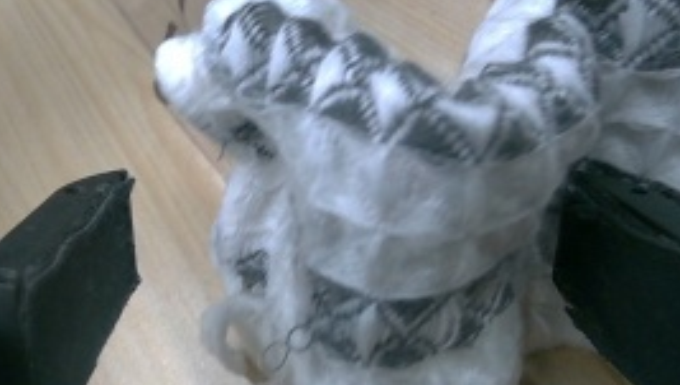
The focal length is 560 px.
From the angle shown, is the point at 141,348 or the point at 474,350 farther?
the point at 141,348

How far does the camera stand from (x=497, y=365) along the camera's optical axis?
84mm

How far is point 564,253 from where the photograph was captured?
0.300 ft

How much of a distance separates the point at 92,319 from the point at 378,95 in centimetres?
5.2

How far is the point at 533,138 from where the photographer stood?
6.6 centimetres

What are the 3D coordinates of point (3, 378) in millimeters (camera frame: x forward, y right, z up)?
(63, -39, -22)

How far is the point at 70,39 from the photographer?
21.5 centimetres

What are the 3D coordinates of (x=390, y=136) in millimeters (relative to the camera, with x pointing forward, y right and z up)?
(63, 6, 6)

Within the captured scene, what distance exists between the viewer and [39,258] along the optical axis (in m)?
0.066

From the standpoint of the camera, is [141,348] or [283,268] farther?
[141,348]

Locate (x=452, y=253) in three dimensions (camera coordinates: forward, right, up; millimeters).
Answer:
(71, 14, -8)

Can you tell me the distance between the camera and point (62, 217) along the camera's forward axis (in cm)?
7.6

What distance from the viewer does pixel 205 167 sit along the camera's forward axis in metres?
0.167

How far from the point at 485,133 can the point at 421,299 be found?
24mm

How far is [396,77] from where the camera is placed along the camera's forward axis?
6.4 cm

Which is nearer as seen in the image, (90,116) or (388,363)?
(388,363)

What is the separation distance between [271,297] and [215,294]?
6.2cm

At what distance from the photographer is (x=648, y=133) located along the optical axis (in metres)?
0.089

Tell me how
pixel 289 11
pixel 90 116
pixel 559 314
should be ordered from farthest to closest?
pixel 90 116, pixel 559 314, pixel 289 11

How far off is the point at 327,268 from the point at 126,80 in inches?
5.96

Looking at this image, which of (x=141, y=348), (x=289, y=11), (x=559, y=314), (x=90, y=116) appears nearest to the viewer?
(x=289, y=11)

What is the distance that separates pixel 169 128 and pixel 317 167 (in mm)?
123
